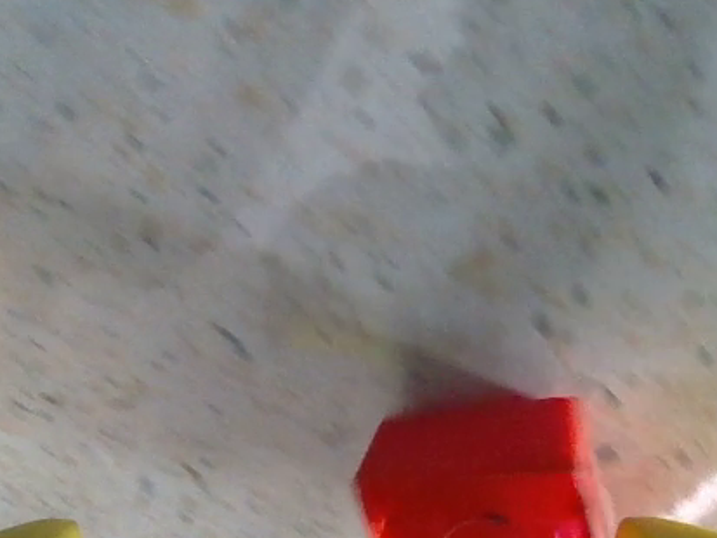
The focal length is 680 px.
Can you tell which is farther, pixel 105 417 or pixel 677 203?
pixel 105 417

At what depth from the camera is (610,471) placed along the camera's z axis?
4.39 inches

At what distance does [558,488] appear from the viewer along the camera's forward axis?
89mm

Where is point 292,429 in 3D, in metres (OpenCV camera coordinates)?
(-0.012, 0.030, 0.126)

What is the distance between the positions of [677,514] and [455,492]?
0.04 meters

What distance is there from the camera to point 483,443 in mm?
100

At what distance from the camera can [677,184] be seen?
3.80 inches

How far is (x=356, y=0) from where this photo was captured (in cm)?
10.0

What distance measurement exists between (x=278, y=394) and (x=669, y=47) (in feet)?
0.27

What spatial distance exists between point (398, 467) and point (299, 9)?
70mm

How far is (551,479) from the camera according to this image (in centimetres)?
8.9

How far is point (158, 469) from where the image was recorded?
13.7 cm

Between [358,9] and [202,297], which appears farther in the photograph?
[202,297]

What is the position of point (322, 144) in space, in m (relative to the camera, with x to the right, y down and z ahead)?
(-0.006, -0.019, 0.108)

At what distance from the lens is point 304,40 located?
0.10m

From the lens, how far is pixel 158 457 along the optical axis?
137 millimetres

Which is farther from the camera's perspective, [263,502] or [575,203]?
[263,502]

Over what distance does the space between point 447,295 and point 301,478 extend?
47 millimetres

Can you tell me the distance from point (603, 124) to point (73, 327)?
10.2cm

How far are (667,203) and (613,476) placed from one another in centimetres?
4.6

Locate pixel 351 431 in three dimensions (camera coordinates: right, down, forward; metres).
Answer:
(-0.001, 0.030, 0.122)
